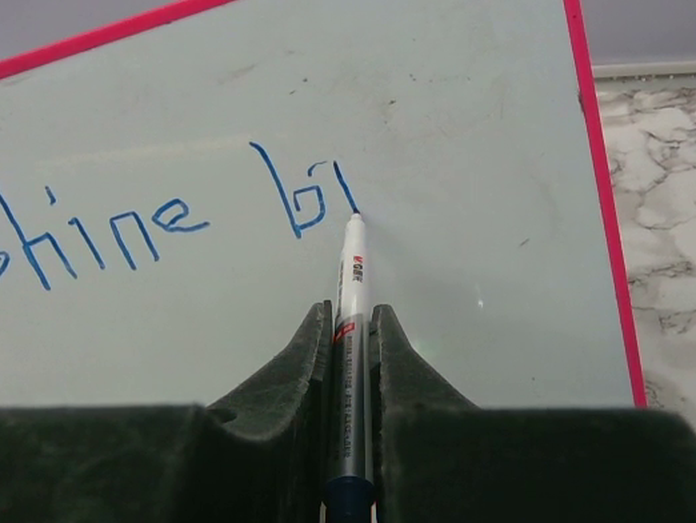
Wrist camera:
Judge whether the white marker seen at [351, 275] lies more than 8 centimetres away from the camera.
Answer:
yes
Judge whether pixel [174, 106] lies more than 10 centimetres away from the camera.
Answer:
yes
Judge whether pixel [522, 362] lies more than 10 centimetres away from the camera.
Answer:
yes
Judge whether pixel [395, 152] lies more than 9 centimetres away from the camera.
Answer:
yes
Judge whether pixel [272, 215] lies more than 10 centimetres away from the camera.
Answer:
yes
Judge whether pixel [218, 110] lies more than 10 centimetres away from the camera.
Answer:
yes
